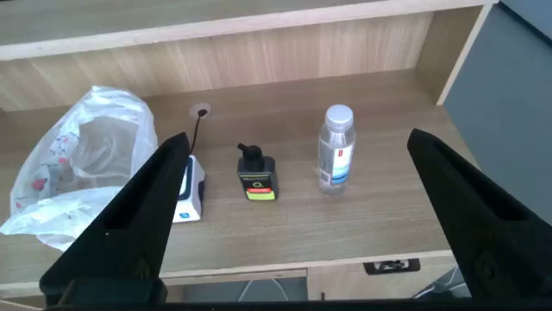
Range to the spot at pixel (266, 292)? 43 in
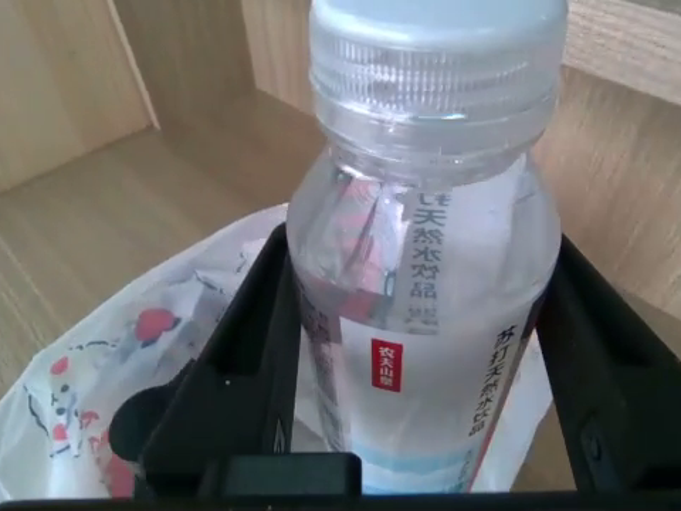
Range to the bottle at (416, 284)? 3 in
